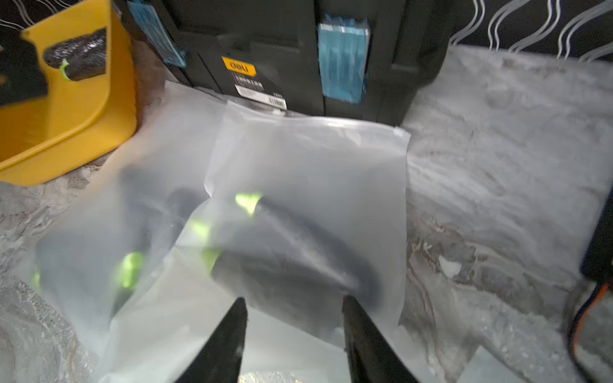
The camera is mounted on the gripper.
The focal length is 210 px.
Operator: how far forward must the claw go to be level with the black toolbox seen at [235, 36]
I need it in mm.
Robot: 228 millimeters
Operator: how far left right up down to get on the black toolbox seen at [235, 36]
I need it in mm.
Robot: left: 73 millimeters / up: 123 millimeters
